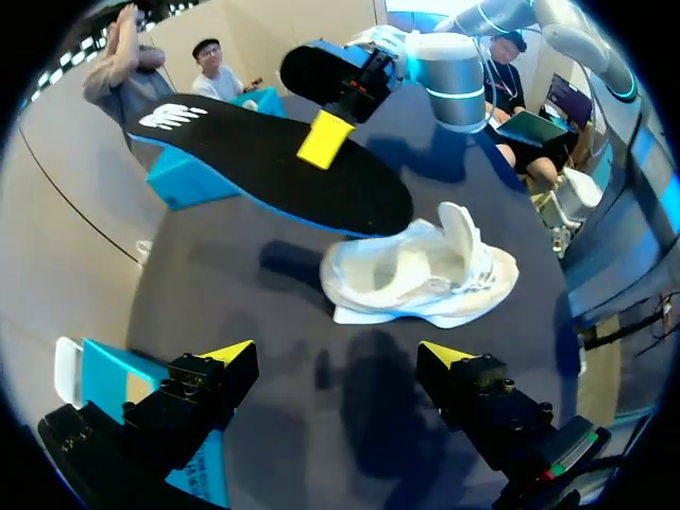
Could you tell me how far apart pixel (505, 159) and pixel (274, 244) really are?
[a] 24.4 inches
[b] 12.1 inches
a
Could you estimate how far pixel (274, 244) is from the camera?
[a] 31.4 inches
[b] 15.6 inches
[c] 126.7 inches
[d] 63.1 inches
b
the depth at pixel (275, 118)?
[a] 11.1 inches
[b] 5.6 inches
b
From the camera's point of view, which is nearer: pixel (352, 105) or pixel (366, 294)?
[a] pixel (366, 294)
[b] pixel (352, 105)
b
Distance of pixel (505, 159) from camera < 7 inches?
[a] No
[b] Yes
a
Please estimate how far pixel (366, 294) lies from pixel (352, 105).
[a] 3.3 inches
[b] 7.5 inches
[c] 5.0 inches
b
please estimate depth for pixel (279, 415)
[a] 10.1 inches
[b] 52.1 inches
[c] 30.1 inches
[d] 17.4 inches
a
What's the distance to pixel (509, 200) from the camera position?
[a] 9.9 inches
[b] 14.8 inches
b
